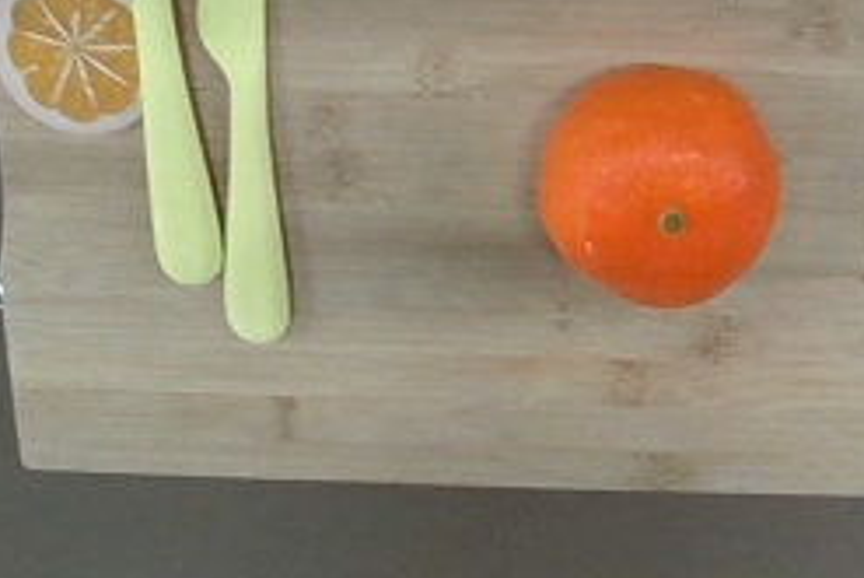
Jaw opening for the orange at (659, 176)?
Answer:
2.8 inches
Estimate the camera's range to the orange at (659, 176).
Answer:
15.6 inches
